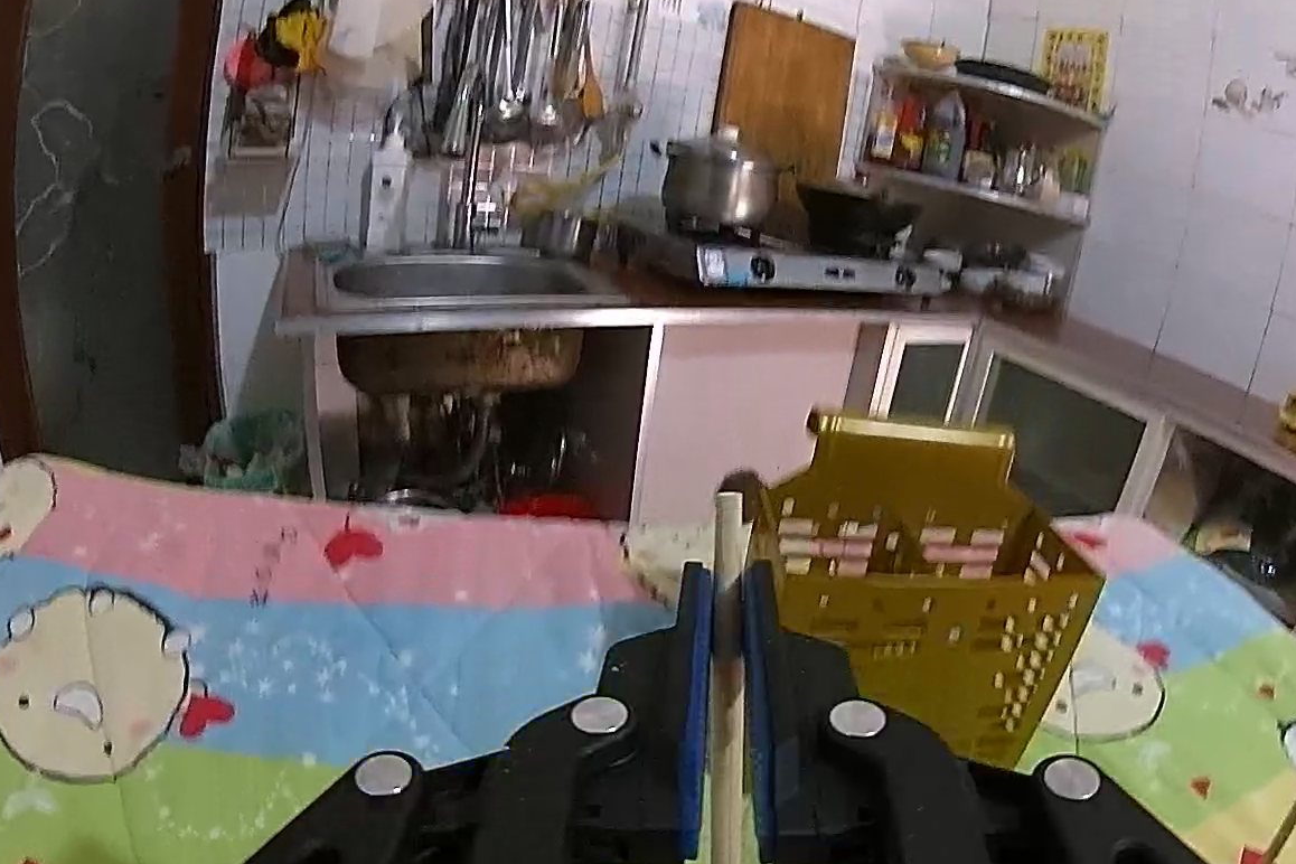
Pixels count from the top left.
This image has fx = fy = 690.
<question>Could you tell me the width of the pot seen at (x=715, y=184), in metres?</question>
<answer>0.25 metres</answer>
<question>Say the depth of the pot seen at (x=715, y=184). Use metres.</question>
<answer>1.33 metres</answer>
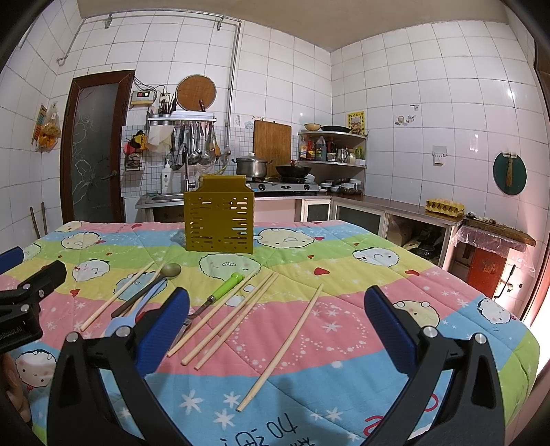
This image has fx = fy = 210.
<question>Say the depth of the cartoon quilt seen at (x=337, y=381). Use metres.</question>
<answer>0.14 metres</answer>
